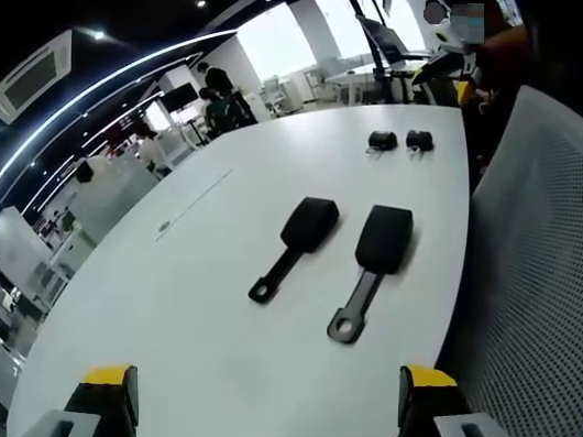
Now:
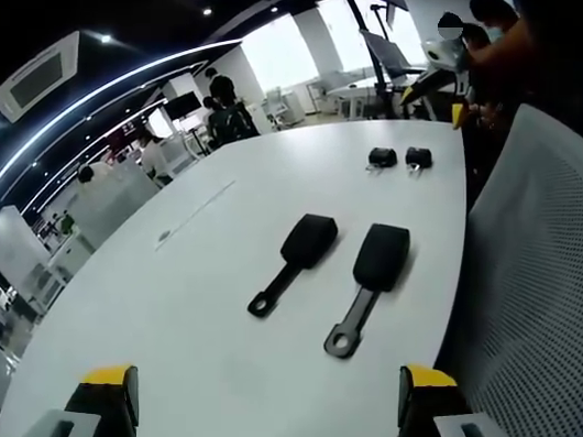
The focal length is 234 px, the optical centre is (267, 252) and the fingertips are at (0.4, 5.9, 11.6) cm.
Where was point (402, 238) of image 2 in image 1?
[404, 219]
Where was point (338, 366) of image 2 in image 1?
[341, 352]
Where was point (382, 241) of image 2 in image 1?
[384, 223]
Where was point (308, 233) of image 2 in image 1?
[308, 217]
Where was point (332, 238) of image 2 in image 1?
[333, 221]
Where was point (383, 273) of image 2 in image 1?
[386, 256]
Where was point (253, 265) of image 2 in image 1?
[253, 251]
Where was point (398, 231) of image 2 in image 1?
[401, 213]
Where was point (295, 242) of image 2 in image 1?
[295, 226]
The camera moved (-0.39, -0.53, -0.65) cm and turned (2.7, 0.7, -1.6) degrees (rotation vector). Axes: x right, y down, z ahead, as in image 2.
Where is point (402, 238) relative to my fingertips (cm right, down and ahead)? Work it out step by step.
Match in image 1: (404, 219)
Lens distortion: too large to triangulate
Depth by eye ~ 22.3 cm
Right of the camera ~ 14.6 cm
Down from the camera ~ -1.6 cm
Offset = (right, down, depth) - fingertips = (14.6, -1.6, 22.3) - (0.4, 5.9, 11.6) = (14.2, -7.5, 10.7) cm
Between the fingers? no
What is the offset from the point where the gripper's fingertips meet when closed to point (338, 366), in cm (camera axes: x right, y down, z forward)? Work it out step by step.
Match in image 1: (341, 352)
Lens distortion: too large to triangulate
Depth by eye ~ 19.1 cm
Right of the camera ~ 6.6 cm
Down from the camera ~ 10.5 cm
Offset = (right, down, depth) - fingertips = (6.6, 10.5, 19.1) - (0.4, 5.9, 11.6) = (6.2, 4.6, 7.5) cm
Between the fingers? no
